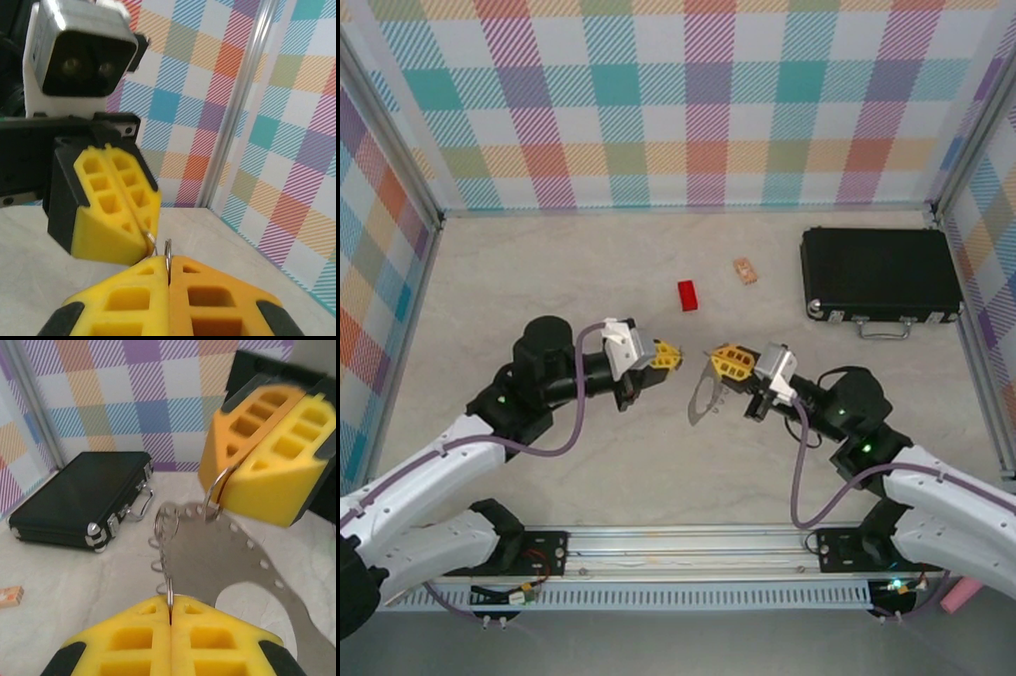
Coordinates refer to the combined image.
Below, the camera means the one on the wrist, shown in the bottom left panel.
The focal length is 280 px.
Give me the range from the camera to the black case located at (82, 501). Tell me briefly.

Around 21.4 in.

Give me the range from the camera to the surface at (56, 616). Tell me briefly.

Around 16.3 in.

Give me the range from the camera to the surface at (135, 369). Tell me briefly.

Around 26.4 in.

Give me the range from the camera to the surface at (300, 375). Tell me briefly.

Around 5.5 in.

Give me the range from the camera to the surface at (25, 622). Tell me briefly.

Around 16.2 in.

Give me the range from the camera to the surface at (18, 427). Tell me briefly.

Around 29.4 in.

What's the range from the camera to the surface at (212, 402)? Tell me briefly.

26.4 in or so.

